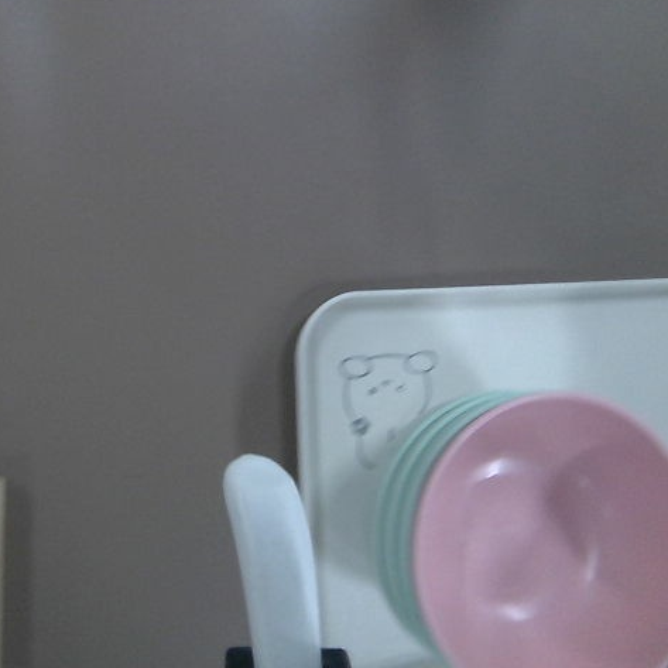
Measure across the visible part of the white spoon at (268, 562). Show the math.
Real span ≈ 1.8 cm
Endpoints: (240, 568), (312, 555)
Span in pixels = √((312 − 240)² + (568 − 555)²) = 73 px
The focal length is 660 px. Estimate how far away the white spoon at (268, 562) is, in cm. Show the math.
Distance = focal length × real span / span in pixels = 660 × 1.8 / 73 = 16.3 cm
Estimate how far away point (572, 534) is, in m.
0.384
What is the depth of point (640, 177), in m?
0.464
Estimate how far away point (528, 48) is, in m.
0.441
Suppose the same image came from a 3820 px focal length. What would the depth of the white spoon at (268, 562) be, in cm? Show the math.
Distance = focal length × real span / span in pixels = 3820 × 1.8 / 73 = 94.2 cm
